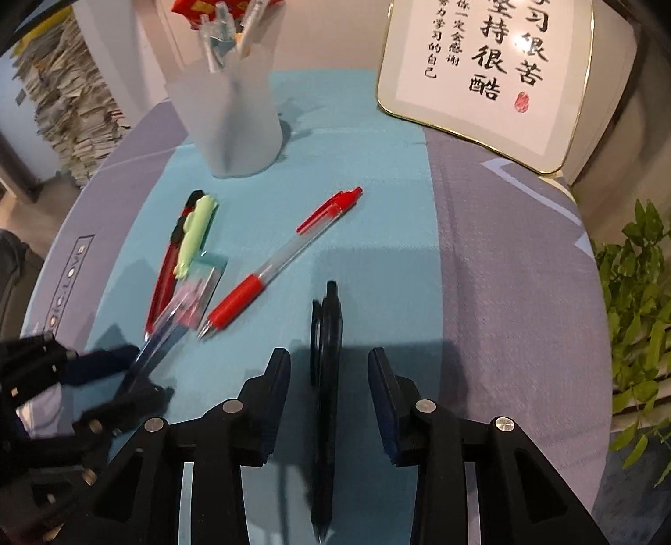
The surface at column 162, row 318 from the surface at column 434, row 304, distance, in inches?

6.4

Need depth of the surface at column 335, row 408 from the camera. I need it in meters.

0.116

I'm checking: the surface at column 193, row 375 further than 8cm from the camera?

Yes.

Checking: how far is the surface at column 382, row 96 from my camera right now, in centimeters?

22.0

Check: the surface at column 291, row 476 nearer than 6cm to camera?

No.

